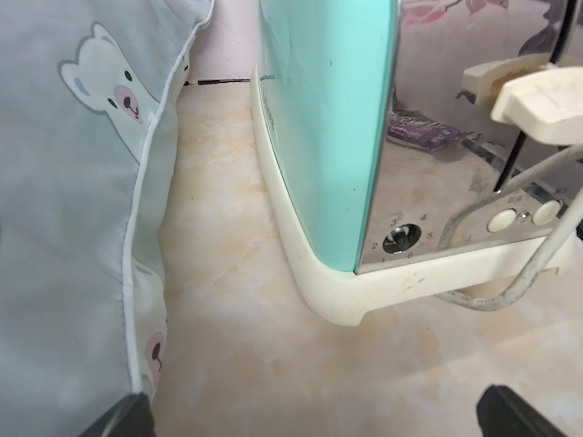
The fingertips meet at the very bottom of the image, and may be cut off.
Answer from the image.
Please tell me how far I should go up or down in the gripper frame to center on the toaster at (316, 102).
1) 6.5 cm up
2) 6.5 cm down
1) 6.5 cm up
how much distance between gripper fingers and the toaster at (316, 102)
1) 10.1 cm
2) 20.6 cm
1) 10.1 cm
